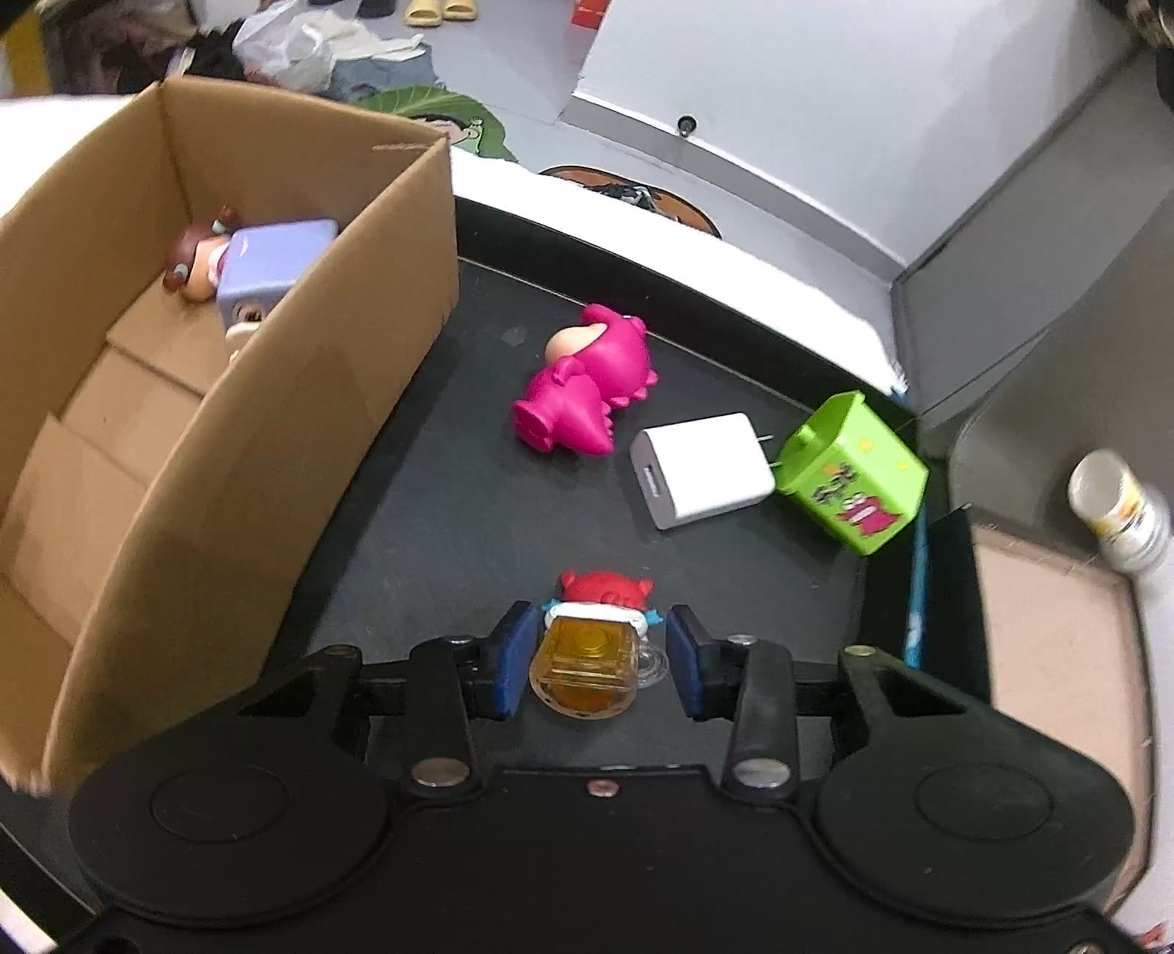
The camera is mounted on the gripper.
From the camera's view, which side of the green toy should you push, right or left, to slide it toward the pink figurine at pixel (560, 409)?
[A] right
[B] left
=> [A]
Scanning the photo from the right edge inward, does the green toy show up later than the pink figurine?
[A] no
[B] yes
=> [A]
